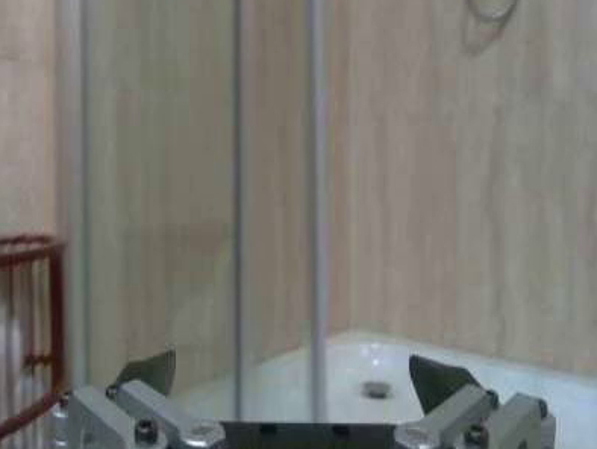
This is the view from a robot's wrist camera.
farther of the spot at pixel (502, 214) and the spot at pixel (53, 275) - the spot at pixel (502, 214)
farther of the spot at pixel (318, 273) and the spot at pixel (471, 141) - the spot at pixel (471, 141)
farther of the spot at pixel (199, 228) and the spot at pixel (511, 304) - the spot at pixel (511, 304)
